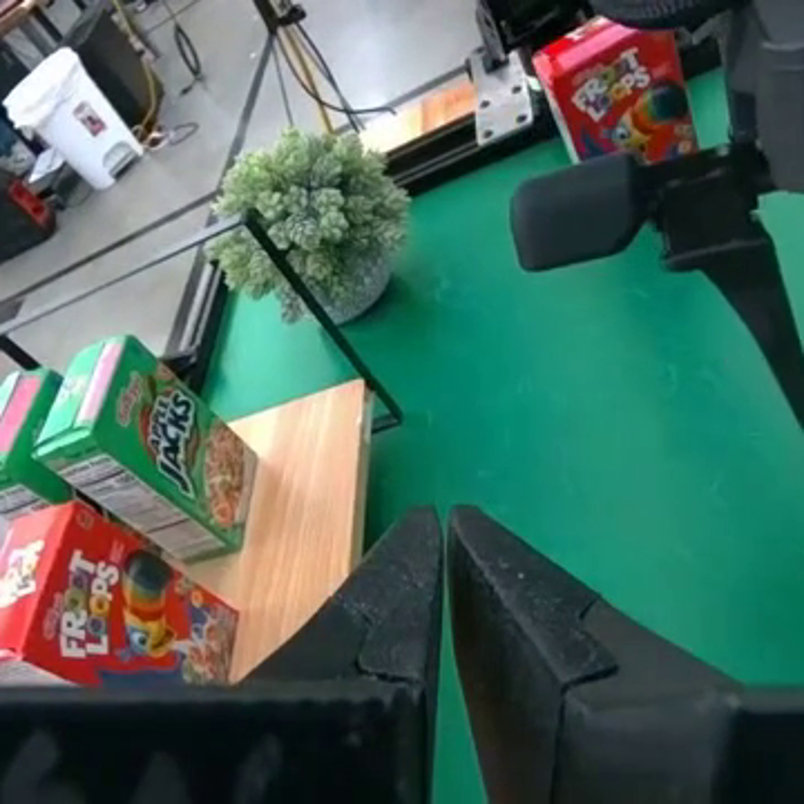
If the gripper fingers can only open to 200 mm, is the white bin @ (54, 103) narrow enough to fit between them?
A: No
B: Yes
A
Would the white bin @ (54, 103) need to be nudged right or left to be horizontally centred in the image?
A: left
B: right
B
